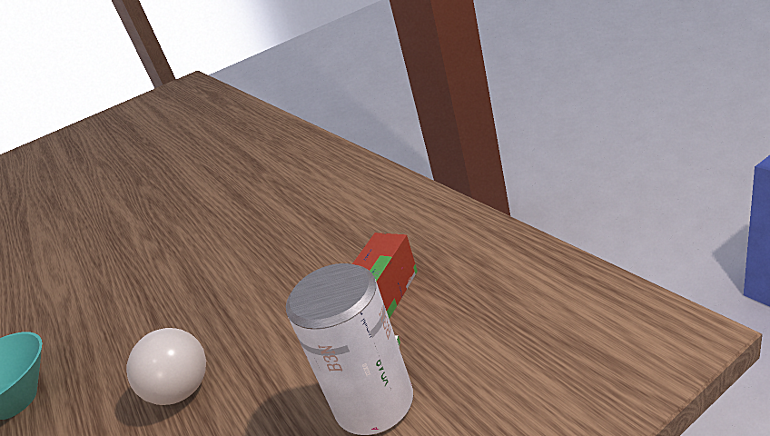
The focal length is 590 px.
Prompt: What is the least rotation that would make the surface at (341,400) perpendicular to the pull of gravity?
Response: approx. 90 degrees

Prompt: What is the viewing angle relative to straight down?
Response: approx. 58 degrees

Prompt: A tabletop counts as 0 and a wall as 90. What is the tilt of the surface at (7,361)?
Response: approx. 56 degrees

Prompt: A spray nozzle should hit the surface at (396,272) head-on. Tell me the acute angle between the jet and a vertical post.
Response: approx. 90 degrees

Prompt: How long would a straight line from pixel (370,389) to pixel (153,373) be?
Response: approx. 8 in

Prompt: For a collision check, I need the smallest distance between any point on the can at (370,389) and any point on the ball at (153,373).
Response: approx. 5 in

